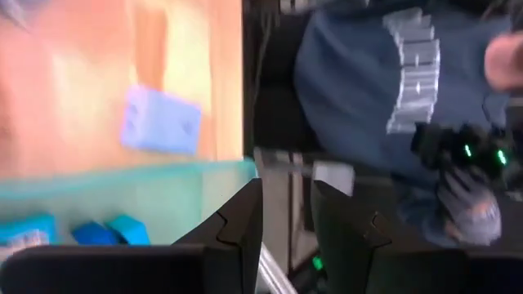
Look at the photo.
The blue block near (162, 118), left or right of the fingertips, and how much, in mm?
left by 93 mm
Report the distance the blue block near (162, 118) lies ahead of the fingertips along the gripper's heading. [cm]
11.3 cm
